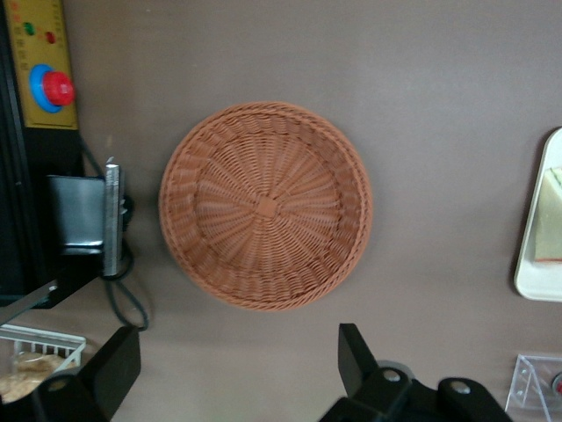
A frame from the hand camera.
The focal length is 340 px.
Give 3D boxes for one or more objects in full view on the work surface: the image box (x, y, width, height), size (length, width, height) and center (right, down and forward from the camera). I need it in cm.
round wicker basket: [159, 102, 213, 208], [28.3, 28.0, 5.9], [-2.0, -0.3, 49.3] cm

